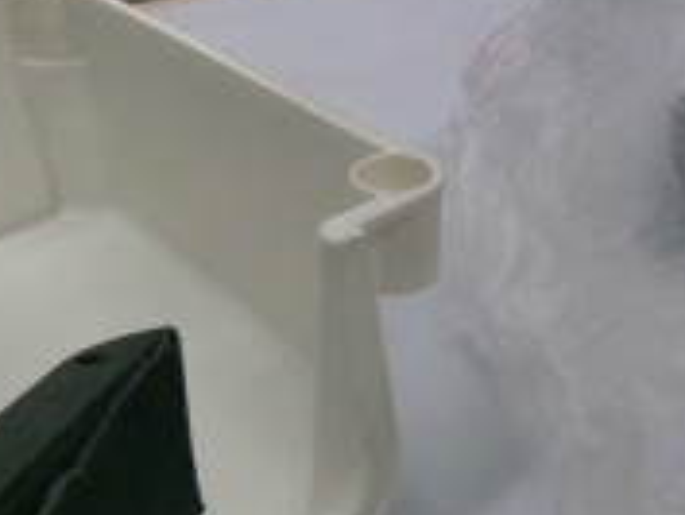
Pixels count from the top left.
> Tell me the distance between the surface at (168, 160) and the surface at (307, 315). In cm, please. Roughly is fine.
Roughly 7 centimeters
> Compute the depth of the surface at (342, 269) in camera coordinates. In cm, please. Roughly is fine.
Roughly 16 centimeters
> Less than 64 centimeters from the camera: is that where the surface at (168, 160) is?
Yes
